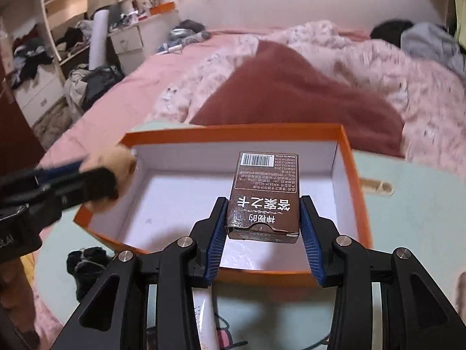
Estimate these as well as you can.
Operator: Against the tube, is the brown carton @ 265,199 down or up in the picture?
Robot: up
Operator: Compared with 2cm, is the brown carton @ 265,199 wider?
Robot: yes
